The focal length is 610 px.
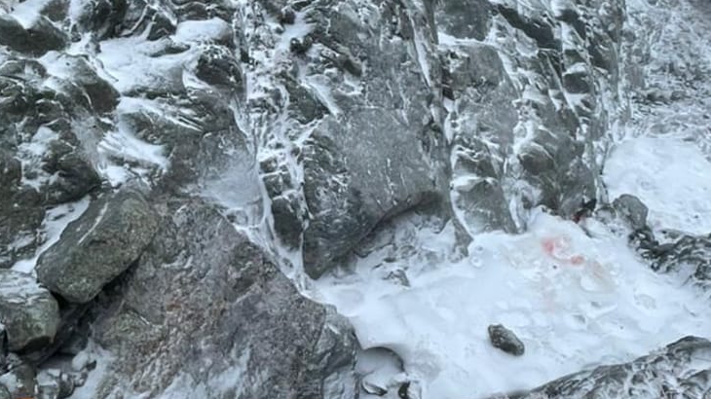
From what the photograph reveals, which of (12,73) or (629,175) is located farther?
(629,175)

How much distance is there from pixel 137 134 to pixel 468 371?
451 centimetres

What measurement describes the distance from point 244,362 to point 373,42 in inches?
203

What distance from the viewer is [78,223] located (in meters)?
5.47

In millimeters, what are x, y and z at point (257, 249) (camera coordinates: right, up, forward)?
(-1010, -494, 6245)

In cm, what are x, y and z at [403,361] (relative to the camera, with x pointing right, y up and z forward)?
(52, -176, 692)

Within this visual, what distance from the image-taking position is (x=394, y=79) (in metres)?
8.94

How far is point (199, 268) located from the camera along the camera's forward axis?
5780 mm

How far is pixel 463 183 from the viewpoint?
925 cm

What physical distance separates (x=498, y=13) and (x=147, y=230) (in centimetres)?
939

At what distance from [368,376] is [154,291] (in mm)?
2526

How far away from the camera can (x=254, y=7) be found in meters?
8.31

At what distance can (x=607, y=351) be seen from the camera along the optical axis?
7.78 metres

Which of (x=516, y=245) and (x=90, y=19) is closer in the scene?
(x=90, y=19)

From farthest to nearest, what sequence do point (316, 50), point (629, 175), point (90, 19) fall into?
point (629, 175) > point (316, 50) > point (90, 19)

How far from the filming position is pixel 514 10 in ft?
41.1

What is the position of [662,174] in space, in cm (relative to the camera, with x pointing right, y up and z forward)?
(645, 57, 1304)

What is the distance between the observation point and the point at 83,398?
188 inches

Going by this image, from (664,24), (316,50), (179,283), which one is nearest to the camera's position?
(179,283)

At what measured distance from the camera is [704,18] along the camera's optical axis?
20006 mm

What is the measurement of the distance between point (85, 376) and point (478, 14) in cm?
958

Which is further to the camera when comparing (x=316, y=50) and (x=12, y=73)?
(x=316, y=50)

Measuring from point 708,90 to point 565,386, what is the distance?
13142mm
